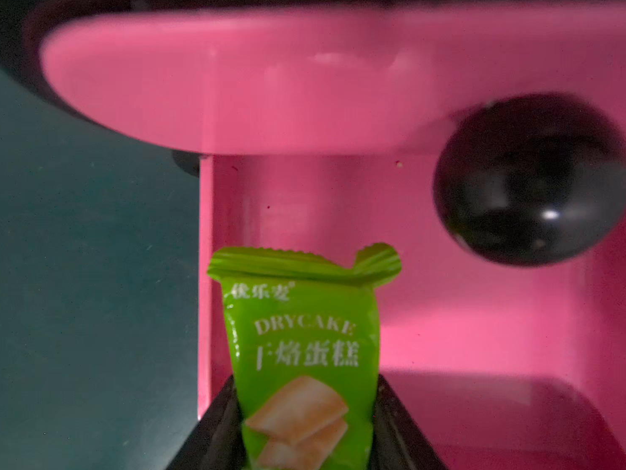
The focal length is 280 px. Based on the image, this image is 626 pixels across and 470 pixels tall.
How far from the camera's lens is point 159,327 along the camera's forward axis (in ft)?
0.519

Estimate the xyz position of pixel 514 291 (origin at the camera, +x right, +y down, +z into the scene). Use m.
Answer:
(0.098, 0.026, 0.145)

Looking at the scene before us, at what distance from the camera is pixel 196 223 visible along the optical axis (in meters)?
0.163

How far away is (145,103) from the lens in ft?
0.200

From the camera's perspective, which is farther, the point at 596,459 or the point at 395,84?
the point at 596,459

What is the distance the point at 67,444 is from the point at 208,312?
14.0 centimetres

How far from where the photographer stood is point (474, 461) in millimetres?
136

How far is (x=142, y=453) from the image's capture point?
0.153 metres

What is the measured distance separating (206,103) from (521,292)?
15.9 centimetres

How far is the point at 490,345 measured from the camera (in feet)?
0.474

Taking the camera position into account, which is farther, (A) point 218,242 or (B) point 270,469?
(A) point 218,242

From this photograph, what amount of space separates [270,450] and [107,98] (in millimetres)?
84

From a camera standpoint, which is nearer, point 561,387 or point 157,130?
point 157,130

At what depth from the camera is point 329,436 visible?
0.070m

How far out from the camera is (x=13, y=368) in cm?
15.6

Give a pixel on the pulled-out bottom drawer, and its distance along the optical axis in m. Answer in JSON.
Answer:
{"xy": [499, 336], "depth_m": 0.145}

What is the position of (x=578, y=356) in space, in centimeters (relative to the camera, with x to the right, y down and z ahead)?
(12.5, 5.3, 14.2)

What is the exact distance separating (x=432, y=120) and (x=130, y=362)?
0.610ft
